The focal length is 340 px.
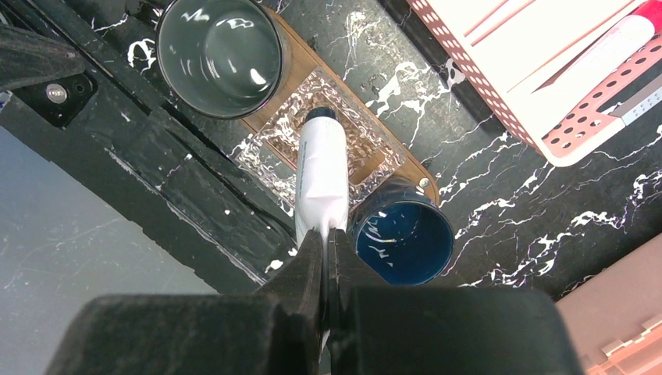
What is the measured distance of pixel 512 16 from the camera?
1.070ft

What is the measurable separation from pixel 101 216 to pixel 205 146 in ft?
0.527

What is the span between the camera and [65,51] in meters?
0.138

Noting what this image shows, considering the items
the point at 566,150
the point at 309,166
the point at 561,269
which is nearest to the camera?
the point at 309,166

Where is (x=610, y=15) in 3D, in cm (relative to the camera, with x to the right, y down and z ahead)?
(27.3, -17.2, 32.8)

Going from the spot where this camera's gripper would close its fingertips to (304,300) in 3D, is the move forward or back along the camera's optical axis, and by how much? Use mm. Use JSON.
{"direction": "back", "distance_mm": 110}

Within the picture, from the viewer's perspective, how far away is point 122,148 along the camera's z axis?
0.378 metres

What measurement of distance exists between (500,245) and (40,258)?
583 mm

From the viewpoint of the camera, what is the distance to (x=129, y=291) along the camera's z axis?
443 millimetres

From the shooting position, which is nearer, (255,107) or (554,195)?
(255,107)

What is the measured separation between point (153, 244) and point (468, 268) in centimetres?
39.9

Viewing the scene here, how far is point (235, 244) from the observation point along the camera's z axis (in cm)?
42.2

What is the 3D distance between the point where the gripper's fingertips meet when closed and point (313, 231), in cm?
1.4

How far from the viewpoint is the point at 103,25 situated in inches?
13.06

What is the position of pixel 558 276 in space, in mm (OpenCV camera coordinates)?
(298, 112, 440)

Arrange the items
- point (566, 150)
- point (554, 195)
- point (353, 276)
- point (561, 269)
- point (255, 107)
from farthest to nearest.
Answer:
point (561, 269) > point (554, 195) > point (566, 150) > point (255, 107) > point (353, 276)

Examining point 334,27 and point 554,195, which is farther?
point 554,195

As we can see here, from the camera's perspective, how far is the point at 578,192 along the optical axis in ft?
1.311

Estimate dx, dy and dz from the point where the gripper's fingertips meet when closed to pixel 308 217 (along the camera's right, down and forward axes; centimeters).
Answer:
(-0.3, -0.5, 0.8)

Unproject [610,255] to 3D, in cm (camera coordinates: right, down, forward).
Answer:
(35.9, 8.3, 43.0)

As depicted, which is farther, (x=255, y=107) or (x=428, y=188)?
(x=428, y=188)

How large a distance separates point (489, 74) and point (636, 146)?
246 millimetres

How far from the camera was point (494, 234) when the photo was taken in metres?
0.418

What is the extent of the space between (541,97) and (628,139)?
0.132 meters

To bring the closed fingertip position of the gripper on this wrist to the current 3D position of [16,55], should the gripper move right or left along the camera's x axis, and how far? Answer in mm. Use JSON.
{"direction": "left", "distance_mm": 110}

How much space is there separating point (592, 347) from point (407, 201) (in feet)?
0.952

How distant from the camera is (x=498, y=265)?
0.434 m
